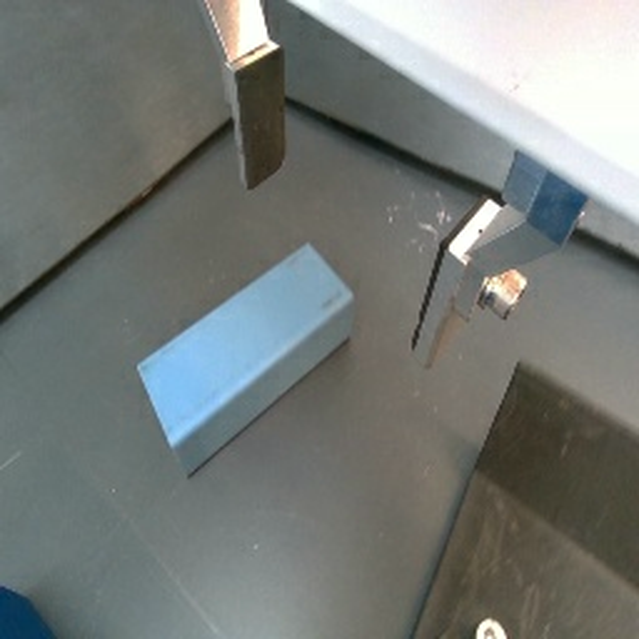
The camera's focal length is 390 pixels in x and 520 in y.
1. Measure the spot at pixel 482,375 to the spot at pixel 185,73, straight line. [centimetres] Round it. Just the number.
26
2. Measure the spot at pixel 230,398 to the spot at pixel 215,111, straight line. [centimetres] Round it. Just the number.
21
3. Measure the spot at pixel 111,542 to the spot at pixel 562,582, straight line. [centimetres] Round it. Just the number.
18
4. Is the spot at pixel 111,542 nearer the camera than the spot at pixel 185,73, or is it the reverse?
spot at pixel 111,542
